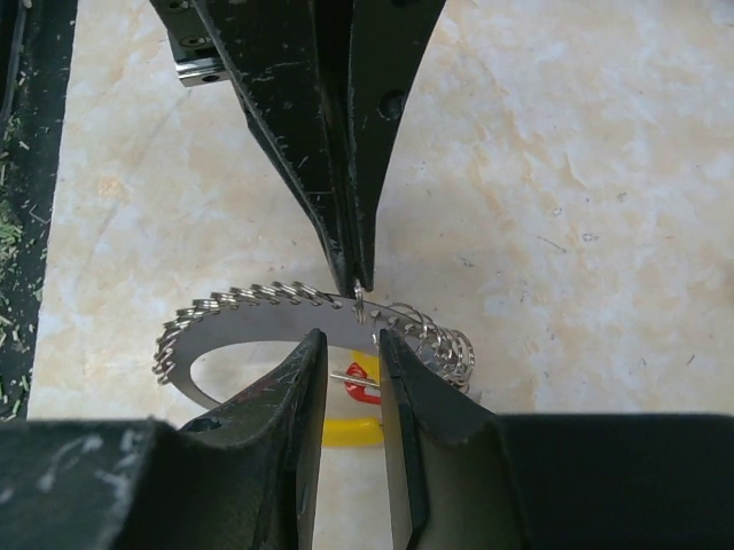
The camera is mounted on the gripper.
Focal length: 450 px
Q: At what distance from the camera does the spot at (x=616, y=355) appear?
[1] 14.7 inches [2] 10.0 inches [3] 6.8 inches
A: 2
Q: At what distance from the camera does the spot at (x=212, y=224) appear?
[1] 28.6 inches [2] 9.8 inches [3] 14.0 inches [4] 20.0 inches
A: 2
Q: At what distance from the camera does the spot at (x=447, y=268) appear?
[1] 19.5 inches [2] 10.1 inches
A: 2
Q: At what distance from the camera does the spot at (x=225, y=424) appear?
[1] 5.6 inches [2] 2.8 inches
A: 2
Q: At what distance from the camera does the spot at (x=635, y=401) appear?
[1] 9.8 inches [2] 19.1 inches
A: 1
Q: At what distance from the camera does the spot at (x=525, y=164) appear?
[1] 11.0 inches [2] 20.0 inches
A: 1
